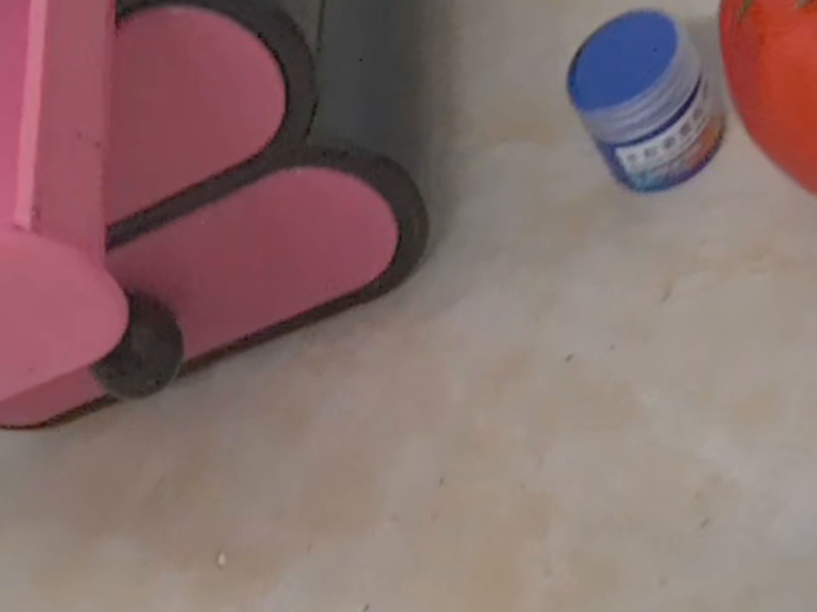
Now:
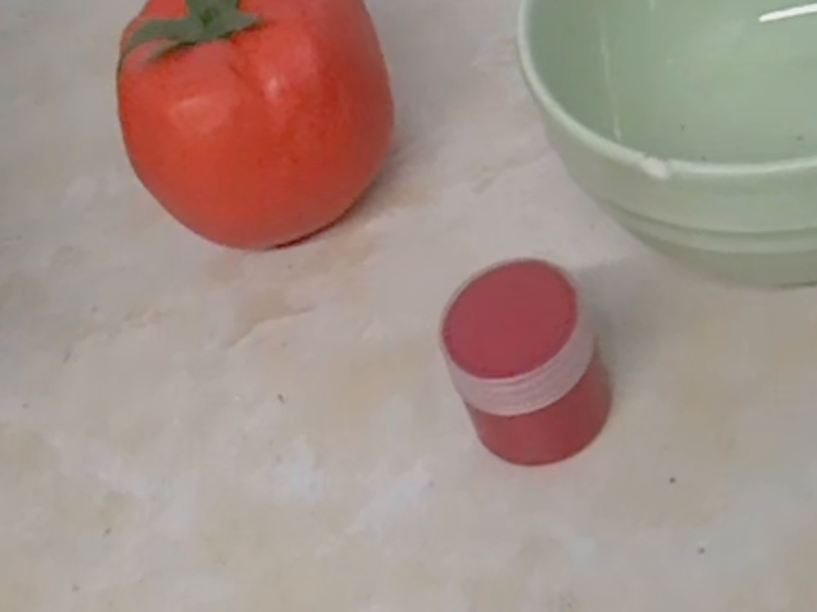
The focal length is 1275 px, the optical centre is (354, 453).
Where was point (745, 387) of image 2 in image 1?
out of view
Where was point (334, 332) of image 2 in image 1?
out of view
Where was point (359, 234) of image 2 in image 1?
out of view
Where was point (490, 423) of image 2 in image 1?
out of view
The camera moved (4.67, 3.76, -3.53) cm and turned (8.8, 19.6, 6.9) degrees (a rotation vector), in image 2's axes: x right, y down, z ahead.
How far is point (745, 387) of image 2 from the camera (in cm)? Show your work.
Match in image 1: out of view, so can't triangulate
Depth by eye ≈ 28.5 cm
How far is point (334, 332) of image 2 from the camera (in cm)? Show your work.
Match in image 1: out of view, so can't triangulate
Depth by eye ≈ 33.7 cm
